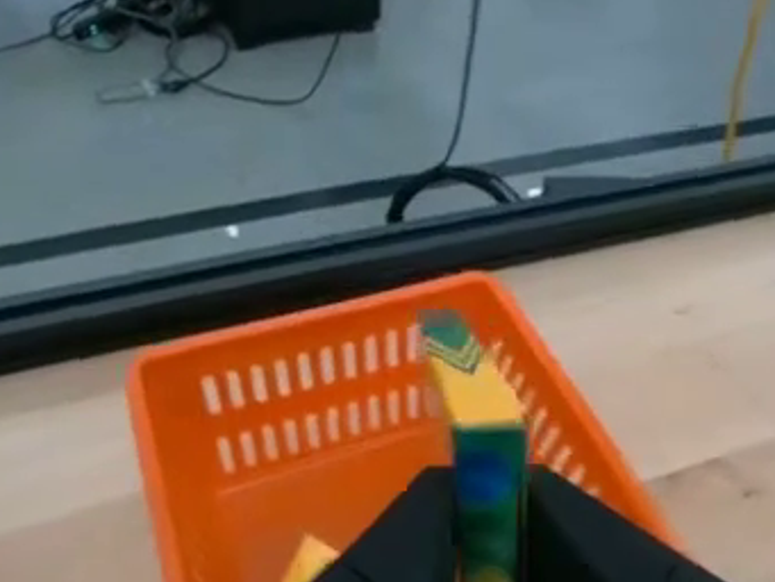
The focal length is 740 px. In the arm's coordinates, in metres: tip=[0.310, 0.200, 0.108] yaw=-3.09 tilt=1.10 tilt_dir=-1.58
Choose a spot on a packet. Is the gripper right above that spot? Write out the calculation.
Packet: at (473, 492)
Going straight down, the gripper lands at: (481, 490)
Gap right in the picture ~ -0.003 m
Gap up in the picture ~ -0.009 m
Picture right, in the arm's axes = (cos(yaw), sin(yaw)) = (cos(-3.09), sin(-3.09)) = (-0.999, -0.052)
Picture up, in the arm's axes = (-sin(yaw), cos(yaw)) = (0.052, -0.999)
Move = gap right * picture right + gap up * picture up = -0.003 * (-0.999, -0.052) + (-0.009) * (0.052, -0.999) = (0.003, 0.009) m
Goal = tip + move = (0.310, 0.200) + (0.003, 0.009) = (0.313, 0.209) m
Distance to move = sqrt(0.003**2 + 0.009**2) = 0.009 m
Lined up (within 0.02 m)? 0.009 < 0.02, so yes
